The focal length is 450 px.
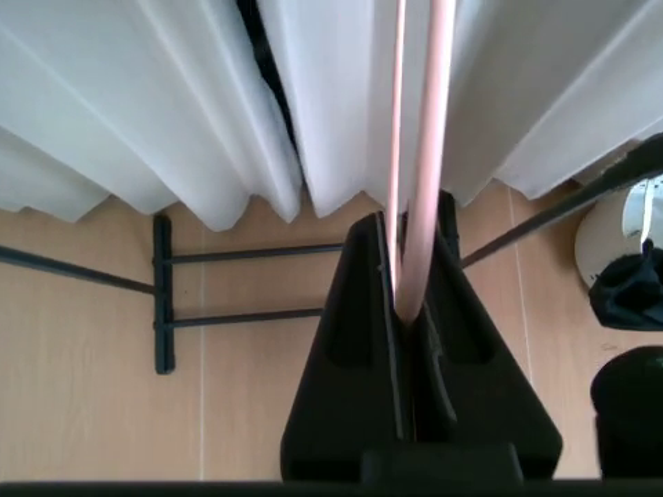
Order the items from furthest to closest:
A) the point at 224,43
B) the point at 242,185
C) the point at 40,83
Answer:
the point at 242,185 → the point at 40,83 → the point at 224,43

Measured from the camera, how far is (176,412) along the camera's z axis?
1.113 meters

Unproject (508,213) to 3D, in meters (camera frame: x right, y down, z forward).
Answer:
(0.485, -0.097, 1.199)

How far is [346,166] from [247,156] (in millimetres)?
197

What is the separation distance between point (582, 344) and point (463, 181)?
1.748 feet

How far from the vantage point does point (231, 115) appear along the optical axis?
694 millimetres

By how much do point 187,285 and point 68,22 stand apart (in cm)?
77.9

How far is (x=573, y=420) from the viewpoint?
1.073 meters

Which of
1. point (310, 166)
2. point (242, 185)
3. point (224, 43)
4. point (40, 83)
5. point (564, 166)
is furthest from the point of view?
point (242, 185)

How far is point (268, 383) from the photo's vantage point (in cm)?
112.2

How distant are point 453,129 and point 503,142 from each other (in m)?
0.109

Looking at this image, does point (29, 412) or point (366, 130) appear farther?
point (29, 412)

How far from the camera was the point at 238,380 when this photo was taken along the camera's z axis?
112.5 cm

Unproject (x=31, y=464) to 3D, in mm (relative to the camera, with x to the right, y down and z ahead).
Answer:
(-703, 508, 1090)

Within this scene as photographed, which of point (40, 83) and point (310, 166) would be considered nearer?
point (40, 83)

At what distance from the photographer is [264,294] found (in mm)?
1168

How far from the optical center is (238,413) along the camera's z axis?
43.59 inches

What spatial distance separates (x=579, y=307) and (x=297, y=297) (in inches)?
28.96

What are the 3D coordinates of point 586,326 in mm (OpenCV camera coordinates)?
(662, 203, 1122)

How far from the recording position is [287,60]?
1.682 ft

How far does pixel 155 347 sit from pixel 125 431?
0.208 metres

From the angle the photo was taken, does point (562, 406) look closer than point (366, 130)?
No

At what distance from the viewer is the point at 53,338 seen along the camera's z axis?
1162mm
